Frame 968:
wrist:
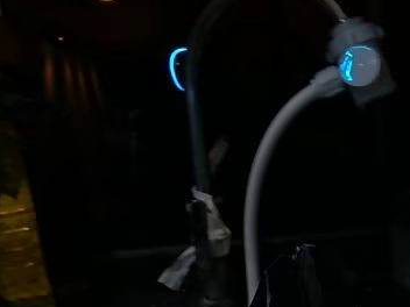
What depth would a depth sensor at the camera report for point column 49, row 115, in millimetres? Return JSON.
{"estimate_mm": 517}
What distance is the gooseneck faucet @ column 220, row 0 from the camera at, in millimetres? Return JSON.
{"estimate_mm": 394}
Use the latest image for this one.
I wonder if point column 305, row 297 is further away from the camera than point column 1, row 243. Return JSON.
{"estimate": false}
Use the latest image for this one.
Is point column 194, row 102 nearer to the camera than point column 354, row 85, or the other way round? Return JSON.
{"estimate": "point column 354, row 85"}
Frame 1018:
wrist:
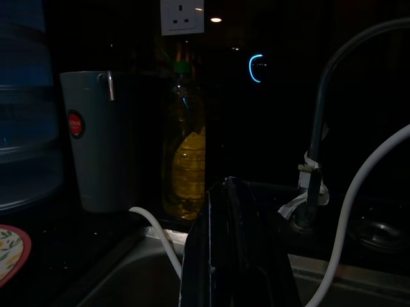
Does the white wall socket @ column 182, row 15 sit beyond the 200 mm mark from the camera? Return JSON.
{"estimate": true}
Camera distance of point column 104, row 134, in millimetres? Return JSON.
{"estimate_mm": 407}
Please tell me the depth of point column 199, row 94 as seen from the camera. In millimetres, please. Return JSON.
{"estimate_mm": 410}
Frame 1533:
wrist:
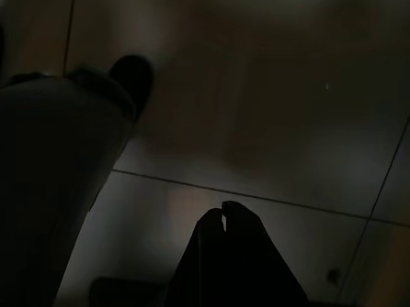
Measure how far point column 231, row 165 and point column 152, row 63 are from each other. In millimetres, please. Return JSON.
{"estimate_mm": 195}
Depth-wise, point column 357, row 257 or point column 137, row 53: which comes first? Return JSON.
{"estimate": "point column 137, row 53"}
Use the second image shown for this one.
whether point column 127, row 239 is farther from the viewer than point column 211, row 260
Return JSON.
{"estimate": true}
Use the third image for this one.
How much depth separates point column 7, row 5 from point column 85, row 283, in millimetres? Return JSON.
{"estimate_mm": 121}
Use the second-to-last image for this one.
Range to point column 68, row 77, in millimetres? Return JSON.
{"estimate_mm": 399}
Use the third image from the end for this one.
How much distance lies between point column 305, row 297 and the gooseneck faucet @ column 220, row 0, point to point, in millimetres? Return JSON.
{"estimate_mm": 348}
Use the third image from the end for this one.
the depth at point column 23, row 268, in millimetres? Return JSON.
{"estimate_mm": 474}
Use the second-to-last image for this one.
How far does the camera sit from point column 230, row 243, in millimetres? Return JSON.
{"estimate_mm": 71}
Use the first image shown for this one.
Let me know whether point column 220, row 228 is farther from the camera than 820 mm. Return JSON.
{"estimate": false}
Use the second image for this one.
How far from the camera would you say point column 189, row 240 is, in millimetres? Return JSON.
{"estimate_mm": 76}
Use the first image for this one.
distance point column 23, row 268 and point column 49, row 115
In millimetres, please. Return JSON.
{"estimate_mm": 160}
